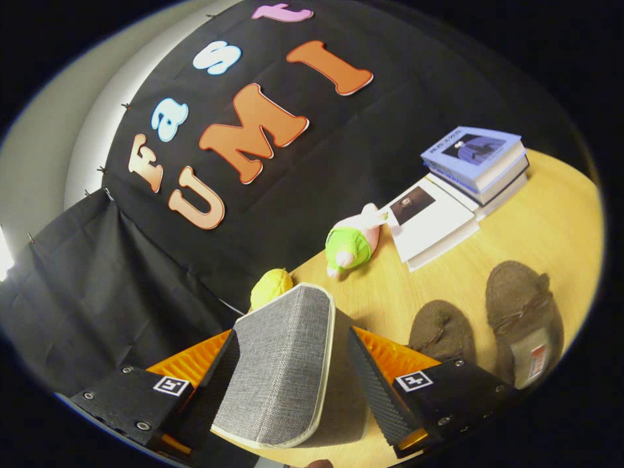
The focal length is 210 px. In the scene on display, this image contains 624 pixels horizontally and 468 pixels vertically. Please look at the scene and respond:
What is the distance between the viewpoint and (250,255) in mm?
952

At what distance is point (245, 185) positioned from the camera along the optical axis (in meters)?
0.778

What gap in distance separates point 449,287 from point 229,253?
92.0 cm

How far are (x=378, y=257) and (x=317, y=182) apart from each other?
38.9 cm

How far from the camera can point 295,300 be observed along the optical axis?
0.257 m

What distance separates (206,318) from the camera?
37.21 inches

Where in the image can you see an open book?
(431,225)

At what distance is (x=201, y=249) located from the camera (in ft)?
3.211

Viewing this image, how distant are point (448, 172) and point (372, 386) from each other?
0.435m

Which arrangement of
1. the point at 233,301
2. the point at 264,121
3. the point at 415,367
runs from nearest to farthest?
the point at 415,367 < the point at 264,121 < the point at 233,301

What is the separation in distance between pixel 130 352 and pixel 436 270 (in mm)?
1253

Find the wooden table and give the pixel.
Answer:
(556, 222)

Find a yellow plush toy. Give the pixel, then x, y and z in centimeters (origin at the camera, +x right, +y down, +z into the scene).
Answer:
[271, 287], at (-12.2, 18.8, 62.7)

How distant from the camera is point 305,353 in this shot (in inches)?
7.48

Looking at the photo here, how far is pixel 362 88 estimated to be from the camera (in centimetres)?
53.5

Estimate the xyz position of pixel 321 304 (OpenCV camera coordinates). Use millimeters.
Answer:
(13, 104, 262)

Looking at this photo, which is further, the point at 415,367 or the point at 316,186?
the point at 316,186

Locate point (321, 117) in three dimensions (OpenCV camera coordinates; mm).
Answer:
(42, -440, 615)

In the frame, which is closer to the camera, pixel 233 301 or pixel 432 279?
pixel 432 279

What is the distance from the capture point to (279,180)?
75.2cm
